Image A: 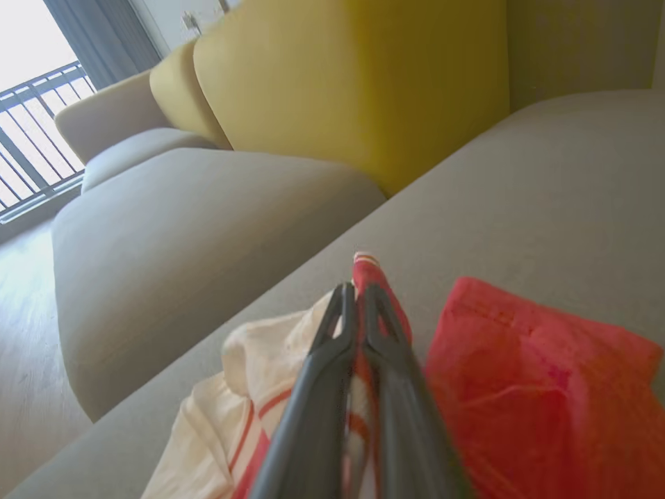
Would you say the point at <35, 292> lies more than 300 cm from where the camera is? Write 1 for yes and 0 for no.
0
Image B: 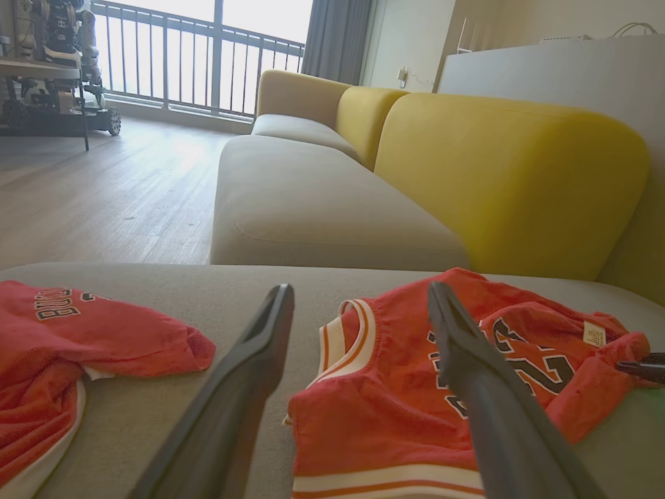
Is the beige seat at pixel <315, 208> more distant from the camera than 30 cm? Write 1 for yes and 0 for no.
1
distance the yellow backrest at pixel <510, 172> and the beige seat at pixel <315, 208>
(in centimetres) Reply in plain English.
Straight line: 43.5 cm.
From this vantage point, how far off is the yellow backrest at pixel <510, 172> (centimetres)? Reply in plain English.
It's 71.6 cm away.
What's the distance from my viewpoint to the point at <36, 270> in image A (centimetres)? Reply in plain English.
The camera is 179.2 cm from the point at <36, 270> in image A.
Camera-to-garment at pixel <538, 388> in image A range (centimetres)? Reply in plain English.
15.5 cm, roughly.
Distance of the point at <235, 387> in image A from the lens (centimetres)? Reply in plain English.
The camera is 20.4 cm from the point at <235, 387> in image A.
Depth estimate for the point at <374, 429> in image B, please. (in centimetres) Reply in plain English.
Approximately 22.9 cm.
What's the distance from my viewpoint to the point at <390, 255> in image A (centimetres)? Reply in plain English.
The depth is 31.6 cm.
